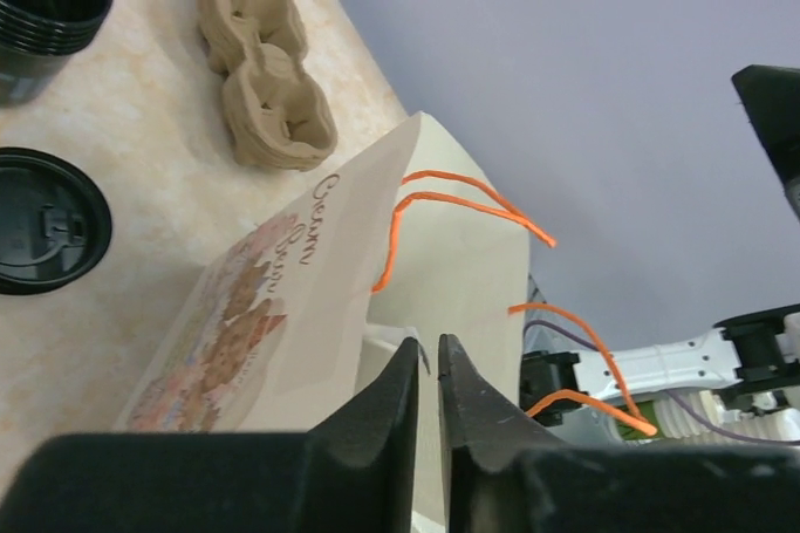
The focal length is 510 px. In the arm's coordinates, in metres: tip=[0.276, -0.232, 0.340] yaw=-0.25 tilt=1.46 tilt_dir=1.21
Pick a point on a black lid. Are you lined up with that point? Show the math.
Black lid: at (18, 211)
Going straight down, the gripper lands at: (94, 480)
Offset right in the image ≈ -0.106 m
Offset up in the image ≈ 0.146 m
Image right, in the arm's axes = (cos(yaw), sin(yaw)) = (cos(-0.25), sin(-0.25)) = (0.969, -0.247)
Image up, in the arm's axes = (-sin(yaw), cos(yaw)) = (0.247, 0.969)
Move = offset right × image right + offset up × image up = -0.106 × (0.969, -0.247) + 0.146 × (0.247, 0.969) = (-0.067, 0.168) m
New position = tip + move = (0.276, -0.232) + (-0.067, 0.168) = (0.209, -0.064) m
Length of the move = √((-0.067)² + 0.168²) = 0.181 m
Lined up (within 0.02 m)? 0.181 ≥ 0.02, so no
